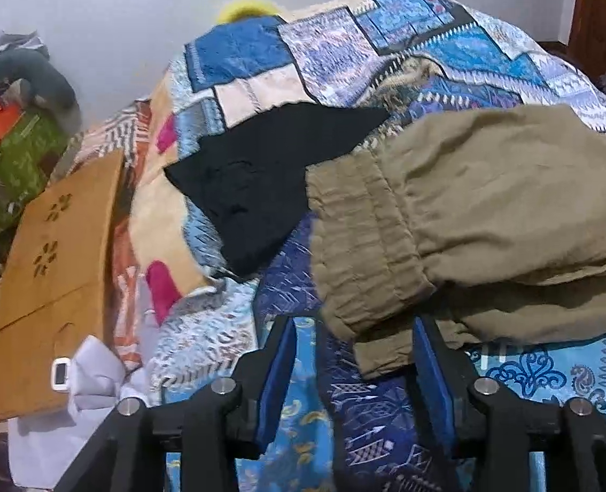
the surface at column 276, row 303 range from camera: 9.3 inches
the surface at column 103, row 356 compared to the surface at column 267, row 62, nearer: the surface at column 103, row 356
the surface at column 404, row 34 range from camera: 21.7 inches
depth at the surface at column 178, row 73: 23.3 inches
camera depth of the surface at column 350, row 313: 5.2 inches
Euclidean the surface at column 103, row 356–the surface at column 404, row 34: 29.5 inches
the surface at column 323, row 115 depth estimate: 17.9 inches
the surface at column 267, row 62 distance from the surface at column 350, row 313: 23.1 inches
